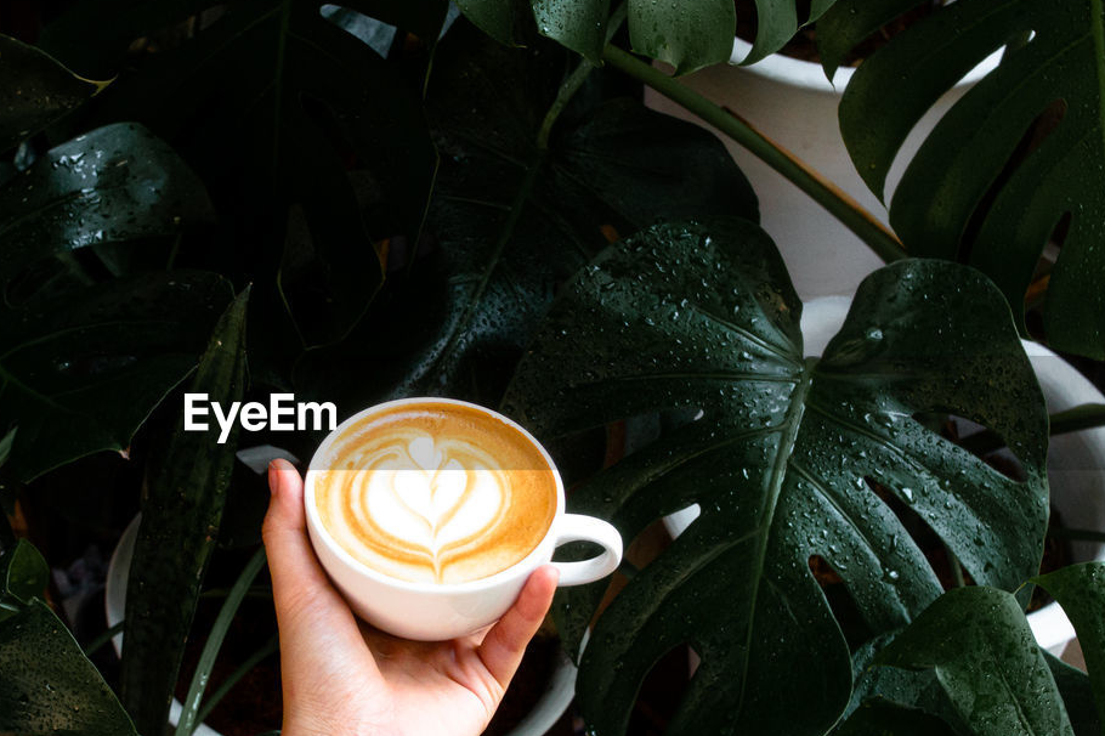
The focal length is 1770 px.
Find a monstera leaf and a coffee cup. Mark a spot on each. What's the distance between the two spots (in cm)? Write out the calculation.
Monstera leaf: at (777, 471), depth ≈ 76.7 cm
Coffee cup: at (441, 516), depth ≈ 68.4 cm
Gap in the image plane ≈ 14.9 cm
Depth gap = 76.7 − 68.4 = 8.3 cm
Total distance = √(gap in the image plane² + depth gap²) = √(14.9² + 8.3²) = 17.1 cm
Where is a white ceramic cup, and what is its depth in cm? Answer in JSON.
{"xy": [453, 598], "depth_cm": 66.1}
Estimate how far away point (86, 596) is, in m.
1.161
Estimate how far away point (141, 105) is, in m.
0.843
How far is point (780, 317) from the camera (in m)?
0.791
